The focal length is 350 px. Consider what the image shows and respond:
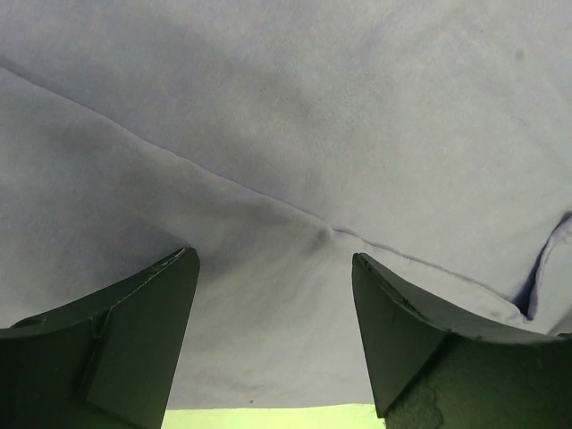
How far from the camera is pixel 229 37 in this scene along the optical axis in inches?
4.74

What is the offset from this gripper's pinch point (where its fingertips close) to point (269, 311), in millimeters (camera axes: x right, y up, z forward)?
(-3, -31, 33)

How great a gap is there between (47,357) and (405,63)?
0.161 metres

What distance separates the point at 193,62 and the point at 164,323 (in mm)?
87

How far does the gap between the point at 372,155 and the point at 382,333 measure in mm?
91

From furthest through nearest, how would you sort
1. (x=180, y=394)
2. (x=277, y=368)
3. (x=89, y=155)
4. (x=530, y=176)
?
(x=530, y=176)
(x=277, y=368)
(x=180, y=394)
(x=89, y=155)

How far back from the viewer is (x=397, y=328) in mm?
88

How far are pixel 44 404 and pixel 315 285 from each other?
0.139m

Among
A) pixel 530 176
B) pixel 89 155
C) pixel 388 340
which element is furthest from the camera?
pixel 530 176

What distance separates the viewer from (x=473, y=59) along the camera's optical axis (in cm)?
17.0

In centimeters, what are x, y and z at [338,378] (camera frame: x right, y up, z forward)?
(3.6, -10.6, 23.2)

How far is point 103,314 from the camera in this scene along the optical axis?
7.9cm

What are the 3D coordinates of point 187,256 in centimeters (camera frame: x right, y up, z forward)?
(-3.8, -1.5, 13.8)

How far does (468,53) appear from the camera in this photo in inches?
6.57

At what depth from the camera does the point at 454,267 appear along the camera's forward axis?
0.794 feet

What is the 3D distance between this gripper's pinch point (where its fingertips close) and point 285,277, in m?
0.030

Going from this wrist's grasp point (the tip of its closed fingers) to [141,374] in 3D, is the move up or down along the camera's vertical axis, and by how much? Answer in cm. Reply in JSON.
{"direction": "down", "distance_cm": 2.6}

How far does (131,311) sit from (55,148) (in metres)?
0.061

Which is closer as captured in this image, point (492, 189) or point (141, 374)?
point (141, 374)

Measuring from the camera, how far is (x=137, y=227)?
13.3 centimetres

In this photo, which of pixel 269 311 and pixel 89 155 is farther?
pixel 269 311

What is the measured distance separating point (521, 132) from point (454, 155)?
0.055 m

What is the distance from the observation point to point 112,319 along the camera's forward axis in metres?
0.080

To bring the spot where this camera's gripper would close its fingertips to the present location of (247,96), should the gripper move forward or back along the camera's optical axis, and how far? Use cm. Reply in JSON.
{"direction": "back", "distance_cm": 1.9}

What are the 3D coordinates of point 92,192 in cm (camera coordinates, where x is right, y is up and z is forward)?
(-6.7, 0.9, 12.2)

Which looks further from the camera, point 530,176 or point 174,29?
point 530,176

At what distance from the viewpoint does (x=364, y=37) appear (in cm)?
14.1
